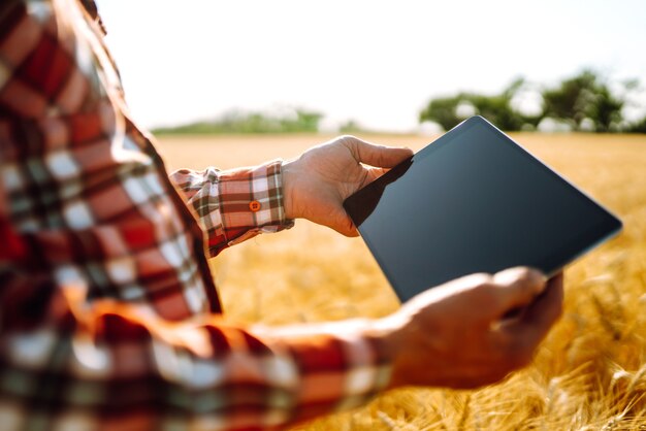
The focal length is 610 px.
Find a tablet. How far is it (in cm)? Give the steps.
Position in the image: (474, 211)
Endpoints: (350, 216), (614, 216)
Span in pixels = 614 - 350 = 264 px
Actual span ≈ 24.0 cm
Distance from the camera = focal length · actual span / span in pixels = 610 · 24.0 / 264 = 55.5 cm
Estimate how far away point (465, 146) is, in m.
0.61
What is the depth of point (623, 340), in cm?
76.3
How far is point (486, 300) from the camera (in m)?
0.39
